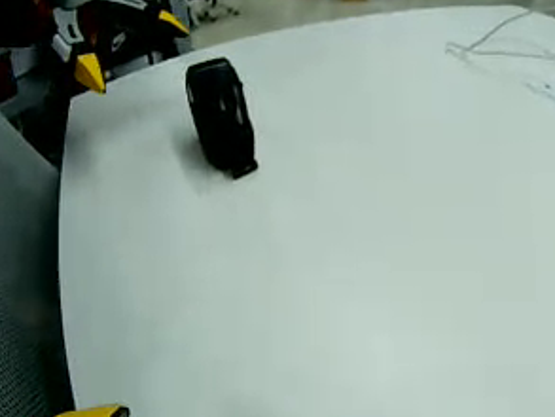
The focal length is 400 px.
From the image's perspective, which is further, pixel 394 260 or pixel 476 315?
pixel 394 260

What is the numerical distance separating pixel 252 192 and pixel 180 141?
128mm

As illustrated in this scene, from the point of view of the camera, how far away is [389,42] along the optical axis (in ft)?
1.97

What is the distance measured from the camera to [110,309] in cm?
24.8

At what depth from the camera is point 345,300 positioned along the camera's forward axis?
0.761 ft

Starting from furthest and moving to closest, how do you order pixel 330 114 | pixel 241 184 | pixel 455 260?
pixel 330 114 → pixel 241 184 → pixel 455 260

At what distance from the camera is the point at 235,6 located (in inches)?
152.11

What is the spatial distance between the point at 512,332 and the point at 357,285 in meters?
0.10

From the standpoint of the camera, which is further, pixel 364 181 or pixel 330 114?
pixel 330 114

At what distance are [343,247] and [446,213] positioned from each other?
0.08 m

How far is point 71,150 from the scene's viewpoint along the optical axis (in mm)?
436

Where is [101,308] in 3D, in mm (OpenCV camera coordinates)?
(-123, 65, 251)

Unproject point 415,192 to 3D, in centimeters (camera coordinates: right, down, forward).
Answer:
(10.7, -1.3, 30.0)

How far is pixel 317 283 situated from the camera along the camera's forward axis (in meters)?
0.25

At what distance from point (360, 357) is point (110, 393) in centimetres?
14.5

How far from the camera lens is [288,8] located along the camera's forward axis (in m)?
3.60

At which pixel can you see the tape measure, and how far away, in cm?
(220,118), 33.3 cm

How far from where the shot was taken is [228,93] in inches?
13.01
